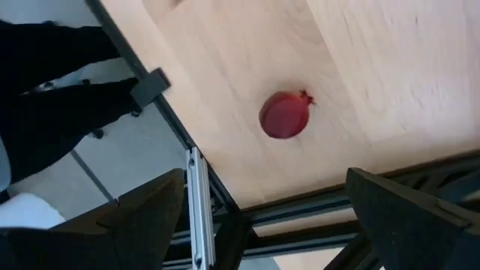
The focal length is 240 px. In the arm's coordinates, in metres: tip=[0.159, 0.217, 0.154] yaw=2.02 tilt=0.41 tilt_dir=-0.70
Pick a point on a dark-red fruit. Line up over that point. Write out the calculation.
Dark-red fruit: pixel (285, 115)
Where the gripper would land: (311, 82)
Error right in the image ≈ -0.014 m
Error up in the image ≈ -0.020 m
Image right, in the arm's axes = (cos(yaw), sin(yaw)) = (cos(2.02), sin(2.02)) = (-0.434, 0.901)
Image up, in the arm's axes = (-sin(yaw), cos(yaw)) = (-0.901, -0.434)
Move = error right · image right + error up · image up = -0.014 · (-0.434, 0.901) + (-0.020) · (-0.901, -0.434) = (0.024, -0.004) m
Goal = tip + move = (0.159, 0.217) + (0.024, -0.004) = (0.183, 0.213) m
Distance to move = √(0.024² + (-0.004)²) = 0.024 m
Lined up to begin with (within 0.02 m)? 0.024 ≥ 0.02, so no
